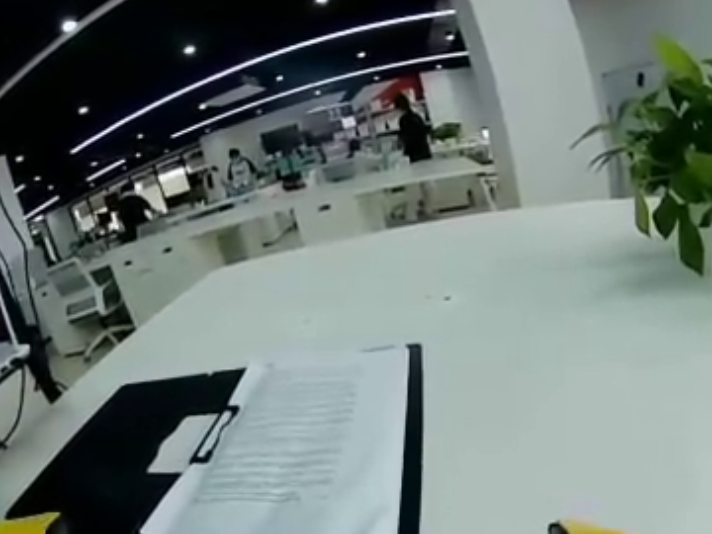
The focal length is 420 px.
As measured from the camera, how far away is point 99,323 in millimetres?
2955

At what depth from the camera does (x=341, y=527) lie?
0.817 feet

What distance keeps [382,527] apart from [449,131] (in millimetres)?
5812

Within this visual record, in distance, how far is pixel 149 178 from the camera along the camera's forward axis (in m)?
5.581

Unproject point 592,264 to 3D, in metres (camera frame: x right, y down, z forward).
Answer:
(0.410, -0.023, 0.645)

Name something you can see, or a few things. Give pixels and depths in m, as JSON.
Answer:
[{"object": "pages", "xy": [293, 449], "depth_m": 0.346}]

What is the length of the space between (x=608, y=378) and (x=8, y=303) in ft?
2.780

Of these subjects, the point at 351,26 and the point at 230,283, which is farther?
the point at 351,26

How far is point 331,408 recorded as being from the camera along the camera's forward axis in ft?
1.318

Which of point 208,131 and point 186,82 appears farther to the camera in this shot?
point 208,131

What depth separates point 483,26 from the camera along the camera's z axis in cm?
237.6

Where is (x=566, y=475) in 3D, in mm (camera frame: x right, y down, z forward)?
(168, 149, 263)

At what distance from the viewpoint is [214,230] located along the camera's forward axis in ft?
9.135

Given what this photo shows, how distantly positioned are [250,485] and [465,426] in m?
0.200

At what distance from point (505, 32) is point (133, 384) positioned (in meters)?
2.877

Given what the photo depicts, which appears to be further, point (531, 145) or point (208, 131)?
point (208, 131)

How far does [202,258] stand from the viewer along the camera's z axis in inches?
110.82

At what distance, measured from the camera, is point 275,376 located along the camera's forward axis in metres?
0.494
